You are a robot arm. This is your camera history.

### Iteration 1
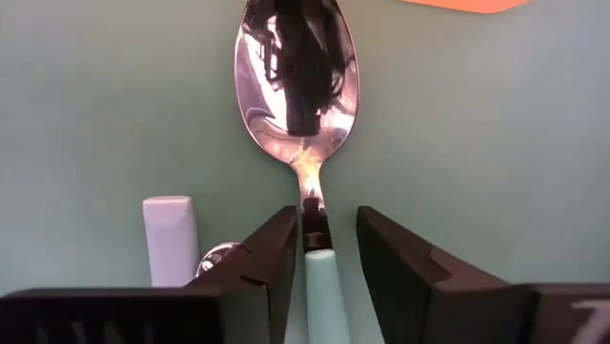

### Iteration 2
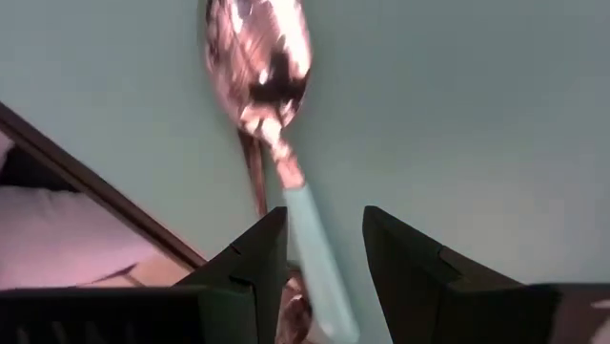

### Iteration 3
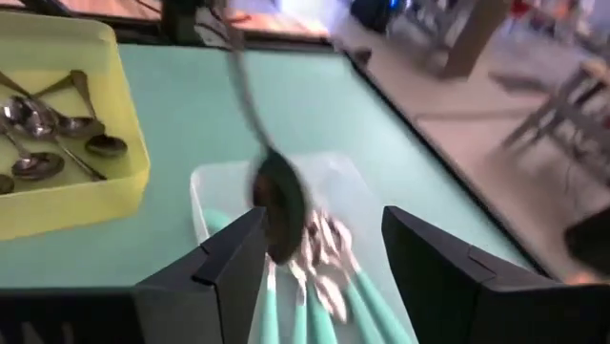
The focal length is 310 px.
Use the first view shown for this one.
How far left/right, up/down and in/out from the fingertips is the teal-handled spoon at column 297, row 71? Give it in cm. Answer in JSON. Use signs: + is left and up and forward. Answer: {"left_cm": 1.3, "up_cm": 5.1, "forward_cm": 0.2}
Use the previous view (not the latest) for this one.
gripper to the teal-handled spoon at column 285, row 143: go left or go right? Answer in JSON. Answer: {"answer": "left"}
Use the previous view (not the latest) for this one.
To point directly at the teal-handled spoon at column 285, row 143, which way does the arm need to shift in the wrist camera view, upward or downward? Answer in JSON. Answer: {"answer": "up"}
